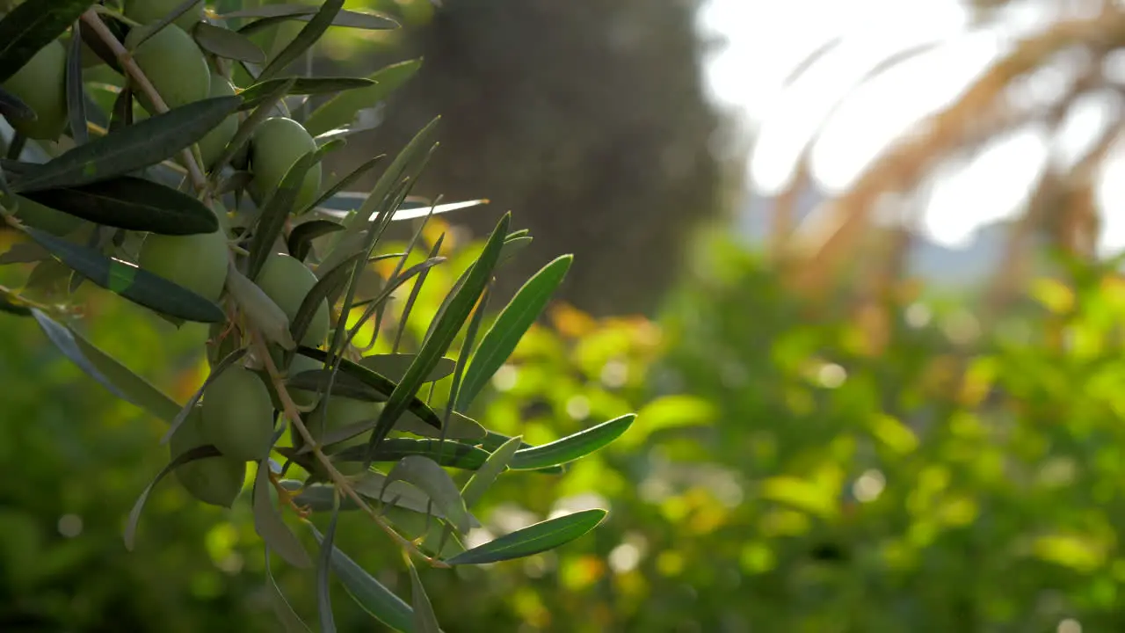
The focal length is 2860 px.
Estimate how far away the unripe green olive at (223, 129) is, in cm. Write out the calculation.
Edges: (226, 77), (208, 168)
Physical size ≈ 2.4 cm
Size in the image = √((226 - 208)² + (168 - 77)²) = 93 px
Depth = focal length · physical size / size in the image = 2860 · 2.4 / 93 = 73.8 cm
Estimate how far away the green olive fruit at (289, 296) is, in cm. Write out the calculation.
Edges: (268, 258), (327, 335)
Physical size ≈ 2.5 cm
Size in the image = √((327 - 268)² + (335 - 258)²) = 97 px
Depth = focal length · physical size / size in the image = 2860 · 2.5 / 97 = 73.7 cm
